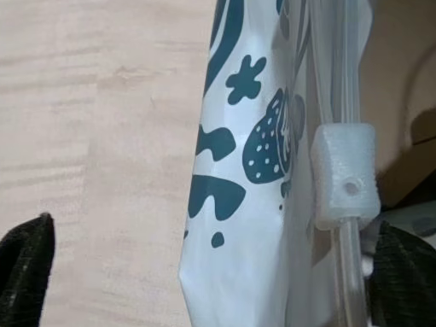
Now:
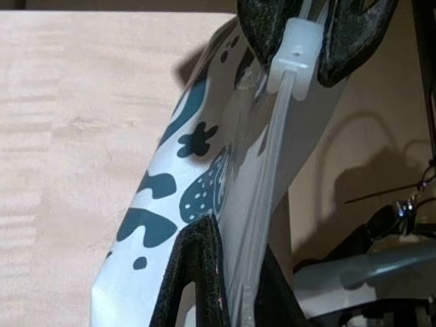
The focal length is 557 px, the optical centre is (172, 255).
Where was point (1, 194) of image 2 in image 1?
[51, 146]
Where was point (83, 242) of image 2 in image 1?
[128, 190]
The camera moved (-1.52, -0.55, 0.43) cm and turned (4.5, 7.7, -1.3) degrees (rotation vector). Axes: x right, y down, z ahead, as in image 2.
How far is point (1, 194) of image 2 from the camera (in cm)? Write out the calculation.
Same point in image 1: (51, 146)
Lens distortion: small
Without the rotation = (51, 146) rotated by (-4.5, -7.7, 1.3) degrees = (-26, 184)
Disparity in x = -26 - 1 = -27 px
Pixels from centre = -26 - 172 = -198 px
Depth = (focal length × move right - pixels from centre × move ahead) / disparity = (557 × (-1.52) - (-198) × 0.43) / (-27) = (-846.64 - (-85.14)) / (-27) = -761.5 / (-27) = 28.2 cm
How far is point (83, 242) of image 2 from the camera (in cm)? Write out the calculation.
Same point in image 1: (128, 190)
Lens distortion: small
Without the rotation = (128, 190) rotated by (-4.5, -7.7, 1.3) degrees = (53, 231)
Disparity in x = 53 - 83 = -30 px
Pixels from centre = 53 - 172 = -119 px
Depth = (focal length × move right - pixels from centre × move ahead) / disparity = (557 × (-1.52) - (-119) × 0.43) / (-30) = (-846.64 - (-51.17)) / (-30) = -795.47 / (-30) = 26.5 cm
